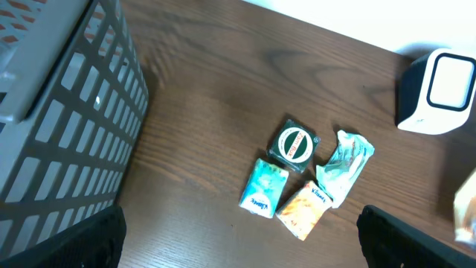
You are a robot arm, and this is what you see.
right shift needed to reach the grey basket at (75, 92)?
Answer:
no
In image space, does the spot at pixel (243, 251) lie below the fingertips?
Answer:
Yes.
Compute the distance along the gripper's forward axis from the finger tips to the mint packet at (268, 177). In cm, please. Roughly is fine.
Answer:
Estimated 22 cm.
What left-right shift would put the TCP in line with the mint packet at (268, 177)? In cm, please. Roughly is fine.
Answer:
Close to 4 cm to the right.
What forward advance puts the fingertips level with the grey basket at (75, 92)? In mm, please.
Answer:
87 mm.
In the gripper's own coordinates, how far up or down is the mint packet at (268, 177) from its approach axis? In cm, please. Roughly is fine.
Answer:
Go 14 cm down.
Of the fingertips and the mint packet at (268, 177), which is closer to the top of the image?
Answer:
The mint packet at (268, 177) is closer to the top edge than the fingertips.
